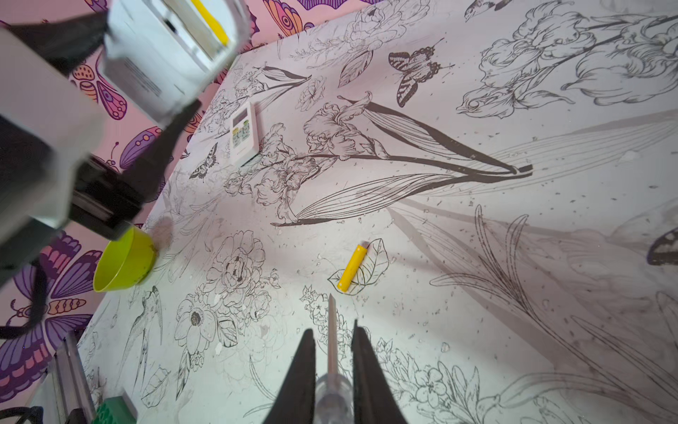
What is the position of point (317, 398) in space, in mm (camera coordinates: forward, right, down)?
(63, -4, 48)

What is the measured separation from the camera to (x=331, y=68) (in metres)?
0.386

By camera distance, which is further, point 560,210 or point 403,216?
point 403,216

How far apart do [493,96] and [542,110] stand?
4.2 centimetres

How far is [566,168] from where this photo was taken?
176 mm

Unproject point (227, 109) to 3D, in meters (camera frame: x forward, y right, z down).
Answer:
(0.536, -0.235, -0.204)

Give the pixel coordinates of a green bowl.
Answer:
(123, 262)

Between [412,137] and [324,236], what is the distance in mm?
138

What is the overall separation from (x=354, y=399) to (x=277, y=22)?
66.2 centimetres

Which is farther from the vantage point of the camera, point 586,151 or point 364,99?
point 364,99

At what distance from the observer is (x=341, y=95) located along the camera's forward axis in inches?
13.60

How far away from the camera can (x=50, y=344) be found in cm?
49.6

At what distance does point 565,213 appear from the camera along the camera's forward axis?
0.166 meters

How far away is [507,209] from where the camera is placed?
0.185 metres

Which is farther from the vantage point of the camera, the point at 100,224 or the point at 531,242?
the point at 531,242

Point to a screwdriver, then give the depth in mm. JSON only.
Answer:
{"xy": [333, 352], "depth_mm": 79}

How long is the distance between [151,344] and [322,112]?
15.94 inches

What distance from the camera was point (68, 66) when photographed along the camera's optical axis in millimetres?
151

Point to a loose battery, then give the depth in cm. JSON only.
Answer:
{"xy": [353, 268], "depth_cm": 22.5}

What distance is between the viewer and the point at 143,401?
312 millimetres
